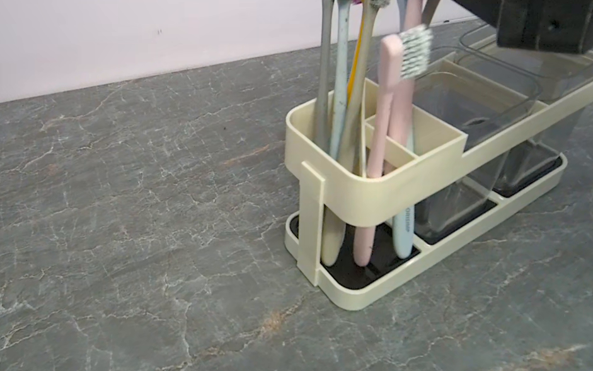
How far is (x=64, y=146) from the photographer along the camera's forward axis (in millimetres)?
435

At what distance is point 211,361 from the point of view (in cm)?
28.4

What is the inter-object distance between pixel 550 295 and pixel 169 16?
1.558ft

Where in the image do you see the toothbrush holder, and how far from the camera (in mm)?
[392,188], 258 mm

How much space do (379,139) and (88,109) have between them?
0.378 metres

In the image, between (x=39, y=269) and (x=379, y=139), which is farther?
(x=39, y=269)

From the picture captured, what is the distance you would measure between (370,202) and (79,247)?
0.245 m

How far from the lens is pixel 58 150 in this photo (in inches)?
16.85

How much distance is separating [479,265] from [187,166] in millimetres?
253

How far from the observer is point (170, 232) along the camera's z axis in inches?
14.09

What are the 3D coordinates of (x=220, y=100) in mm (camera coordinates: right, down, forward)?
(-92, -95, 498)

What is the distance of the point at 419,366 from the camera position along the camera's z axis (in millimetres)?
297

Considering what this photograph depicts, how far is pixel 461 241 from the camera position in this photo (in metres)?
0.360

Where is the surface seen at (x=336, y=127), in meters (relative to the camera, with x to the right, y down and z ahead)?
(0.021, -0.033, 0.272)

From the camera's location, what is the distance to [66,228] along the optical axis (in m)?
0.353

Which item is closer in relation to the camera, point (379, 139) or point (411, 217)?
point (379, 139)

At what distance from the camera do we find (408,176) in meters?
0.261

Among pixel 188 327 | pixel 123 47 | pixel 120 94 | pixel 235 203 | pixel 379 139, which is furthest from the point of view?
pixel 123 47
